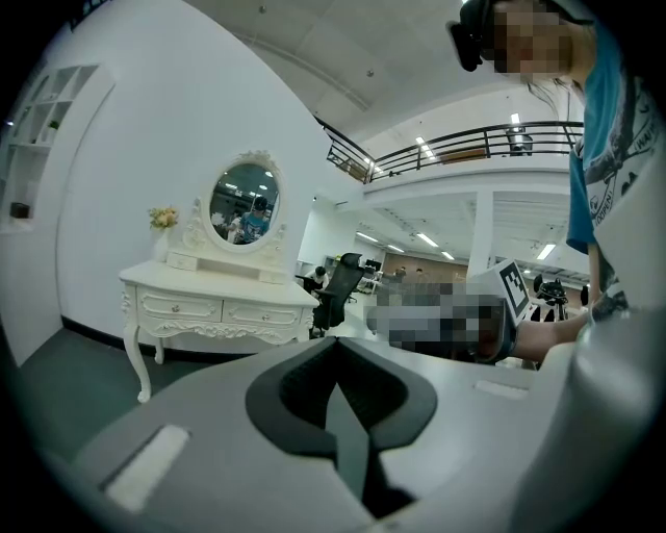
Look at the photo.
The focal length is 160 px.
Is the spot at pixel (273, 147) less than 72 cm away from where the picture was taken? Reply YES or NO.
NO
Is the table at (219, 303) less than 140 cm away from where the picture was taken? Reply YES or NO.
YES
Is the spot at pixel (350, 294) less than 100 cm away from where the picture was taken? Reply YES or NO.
NO
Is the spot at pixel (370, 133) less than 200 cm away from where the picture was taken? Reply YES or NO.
NO
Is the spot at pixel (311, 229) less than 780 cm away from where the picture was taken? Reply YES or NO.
YES
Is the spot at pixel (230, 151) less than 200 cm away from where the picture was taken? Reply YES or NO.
YES
